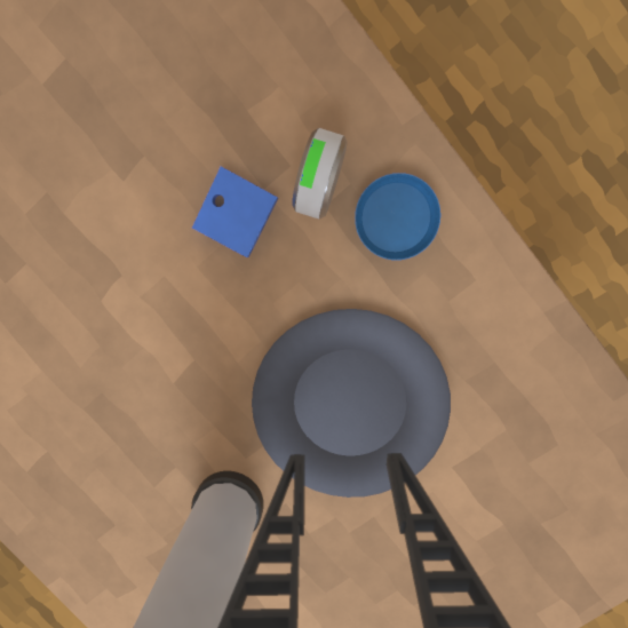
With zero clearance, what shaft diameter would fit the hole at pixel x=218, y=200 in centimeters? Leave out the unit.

1.4

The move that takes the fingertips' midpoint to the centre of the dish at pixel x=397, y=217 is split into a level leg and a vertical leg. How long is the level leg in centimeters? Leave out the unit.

10.4

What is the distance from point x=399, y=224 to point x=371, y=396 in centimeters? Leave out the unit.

20.5

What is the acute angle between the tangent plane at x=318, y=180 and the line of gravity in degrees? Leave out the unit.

77

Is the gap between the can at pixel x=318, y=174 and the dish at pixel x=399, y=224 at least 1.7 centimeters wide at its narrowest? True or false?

True.

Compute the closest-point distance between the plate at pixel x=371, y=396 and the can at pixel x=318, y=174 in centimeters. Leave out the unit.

10.4

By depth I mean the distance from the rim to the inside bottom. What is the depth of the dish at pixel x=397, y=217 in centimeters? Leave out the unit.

1.4

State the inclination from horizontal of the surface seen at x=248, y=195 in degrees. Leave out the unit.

0

